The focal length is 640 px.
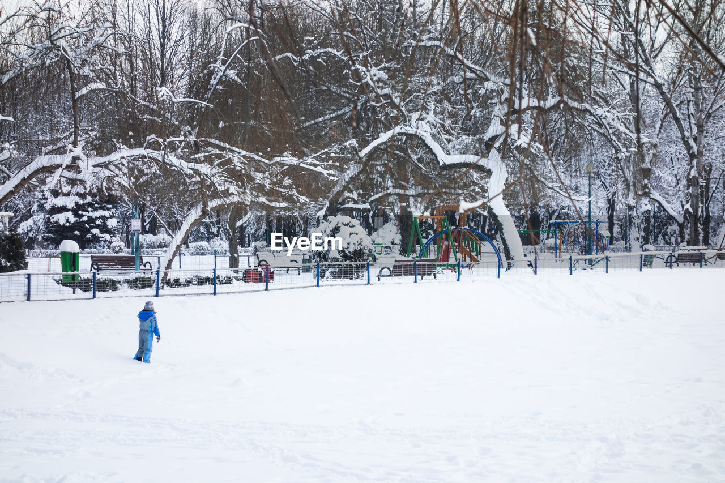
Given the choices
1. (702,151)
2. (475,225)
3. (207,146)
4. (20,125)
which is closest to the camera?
(20,125)

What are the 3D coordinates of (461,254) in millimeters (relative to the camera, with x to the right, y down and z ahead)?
(4398, 576, 28094)

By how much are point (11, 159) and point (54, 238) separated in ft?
98.6

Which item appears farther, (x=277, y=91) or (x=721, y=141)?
(x=721, y=141)

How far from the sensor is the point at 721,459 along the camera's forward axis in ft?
25.4

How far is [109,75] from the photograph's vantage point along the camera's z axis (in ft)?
43.2

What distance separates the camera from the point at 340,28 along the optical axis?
1.68m

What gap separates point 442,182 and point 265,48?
25.8 metres

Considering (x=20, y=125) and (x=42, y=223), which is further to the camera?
(x=42, y=223)

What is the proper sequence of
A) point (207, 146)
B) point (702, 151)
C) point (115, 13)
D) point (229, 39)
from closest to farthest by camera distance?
1. point (229, 39)
2. point (115, 13)
3. point (207, 146)
4. point (702, 151)

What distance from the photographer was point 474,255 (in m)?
30.2

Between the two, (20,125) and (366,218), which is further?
(366,218)

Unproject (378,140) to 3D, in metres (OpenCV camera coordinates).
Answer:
(0.56, -3.63, 22.86)

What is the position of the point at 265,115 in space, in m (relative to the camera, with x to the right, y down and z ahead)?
(-0.62, -0.81, 4.10)

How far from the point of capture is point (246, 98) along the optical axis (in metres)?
2.40

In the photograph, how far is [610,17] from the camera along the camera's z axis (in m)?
1.58

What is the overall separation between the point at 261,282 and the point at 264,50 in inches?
799

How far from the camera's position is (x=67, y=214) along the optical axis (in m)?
44.7

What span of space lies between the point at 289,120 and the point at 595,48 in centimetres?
148

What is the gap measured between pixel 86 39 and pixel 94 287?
21.4 feet

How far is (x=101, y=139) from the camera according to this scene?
16.8 meters

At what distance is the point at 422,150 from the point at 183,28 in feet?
54.8

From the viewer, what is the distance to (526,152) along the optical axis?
4.50 ft
